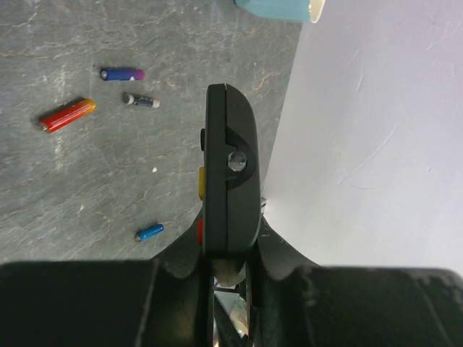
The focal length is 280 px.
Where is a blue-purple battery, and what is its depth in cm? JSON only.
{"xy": [108, 74], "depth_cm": 23.8}
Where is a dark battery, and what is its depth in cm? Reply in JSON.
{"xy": [131, 99], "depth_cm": 26.7}
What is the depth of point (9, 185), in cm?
20.0
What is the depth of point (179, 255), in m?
0.082
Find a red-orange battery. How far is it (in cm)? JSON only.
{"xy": [61, 118], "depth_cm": 21.2}
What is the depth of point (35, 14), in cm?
18.6
